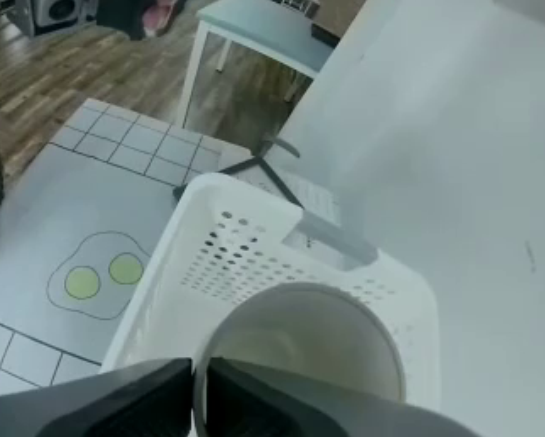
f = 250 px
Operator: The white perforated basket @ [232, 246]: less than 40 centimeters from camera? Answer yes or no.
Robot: Yes.
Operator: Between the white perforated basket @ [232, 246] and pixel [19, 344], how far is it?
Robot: 29 centimeters.
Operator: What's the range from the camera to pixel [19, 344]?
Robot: 18 centimeters.
